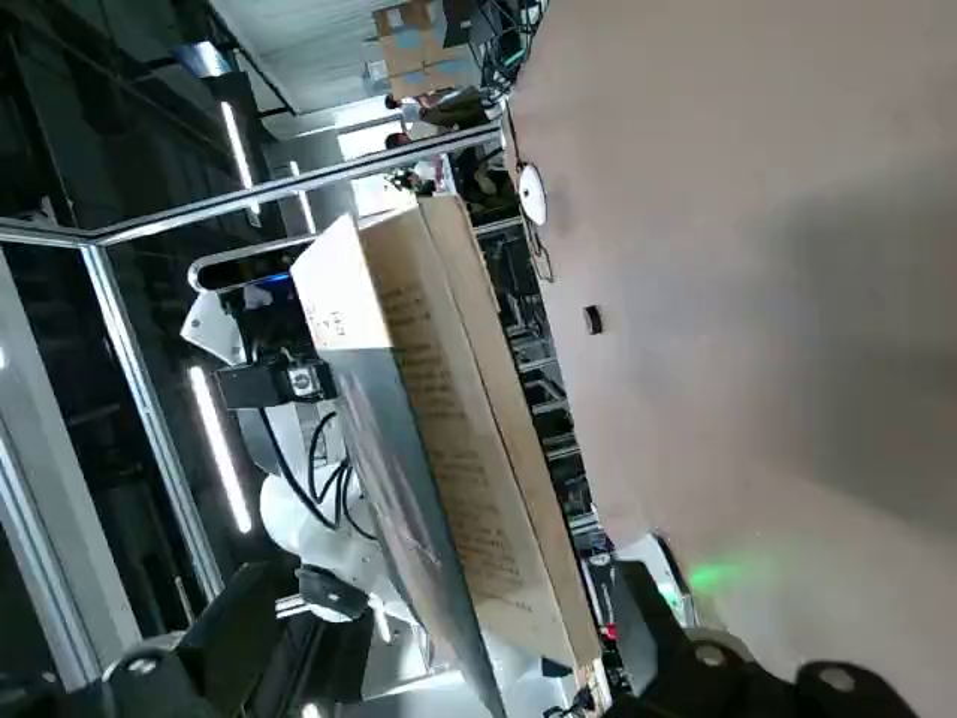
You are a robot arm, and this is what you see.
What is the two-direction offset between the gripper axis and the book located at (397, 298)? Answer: 2.7 cm left, 7.0 cm up.
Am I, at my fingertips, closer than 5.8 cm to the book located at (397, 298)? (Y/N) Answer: N.
